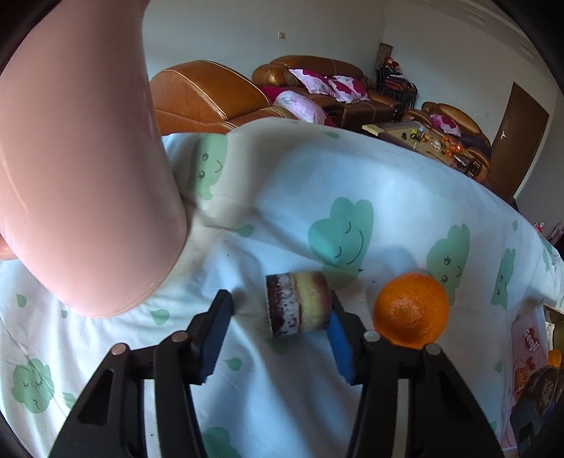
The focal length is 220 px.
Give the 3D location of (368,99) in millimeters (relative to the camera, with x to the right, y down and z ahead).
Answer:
(1240, -1891, 2237)

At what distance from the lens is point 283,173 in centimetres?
13.9

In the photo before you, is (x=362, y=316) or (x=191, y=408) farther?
(x=362, y=316)

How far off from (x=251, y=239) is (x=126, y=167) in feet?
0.287

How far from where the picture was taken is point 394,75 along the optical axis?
2.389 metres

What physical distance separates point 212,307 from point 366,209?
0.376 ft

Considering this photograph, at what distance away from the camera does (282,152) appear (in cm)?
13.9

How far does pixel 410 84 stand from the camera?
8.079ft

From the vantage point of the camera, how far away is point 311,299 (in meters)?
0.098

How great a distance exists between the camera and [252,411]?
0.265ft

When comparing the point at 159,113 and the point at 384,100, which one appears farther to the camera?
the point at 384,100

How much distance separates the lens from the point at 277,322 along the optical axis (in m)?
0.097

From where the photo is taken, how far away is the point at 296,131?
14.7 centimetres

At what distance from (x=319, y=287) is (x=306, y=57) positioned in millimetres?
2791

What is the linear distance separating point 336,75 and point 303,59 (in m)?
0.537

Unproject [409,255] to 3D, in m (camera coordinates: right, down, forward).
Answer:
(0.100, 0.011, 0.139)

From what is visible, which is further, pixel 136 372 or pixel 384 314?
pixel 384 314

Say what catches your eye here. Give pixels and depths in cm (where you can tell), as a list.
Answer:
- big pink kettle (81, 159)
- small layered cylinder (298, 304): 9.7 cm
- orange (411, 310): 9.0 cm
- cloud-print cloth (353, 197): 13.8 cm
